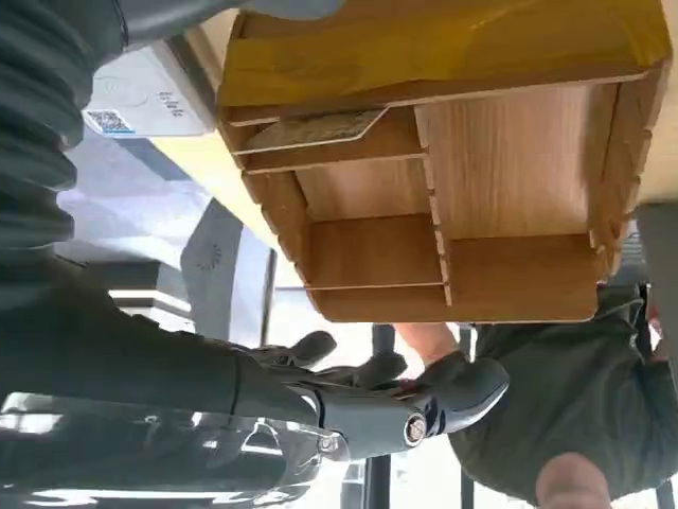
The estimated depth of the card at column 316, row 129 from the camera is 20.3 cm.
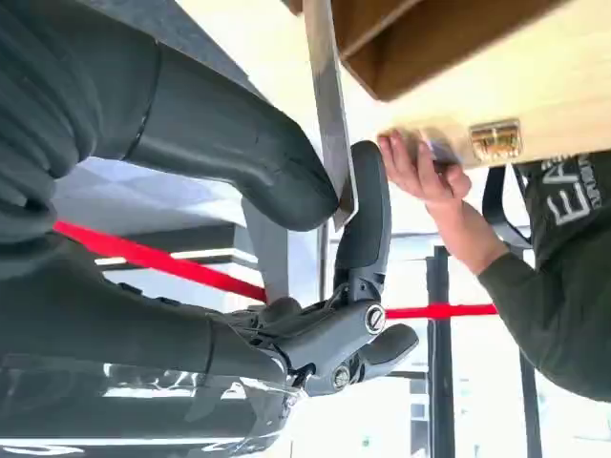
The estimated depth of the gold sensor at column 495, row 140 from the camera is 49.7 cm.
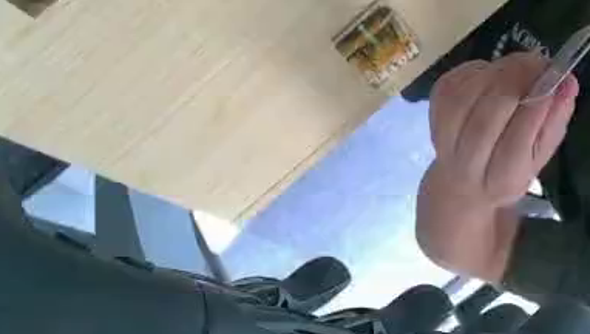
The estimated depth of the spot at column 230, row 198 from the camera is 62.9 cm.
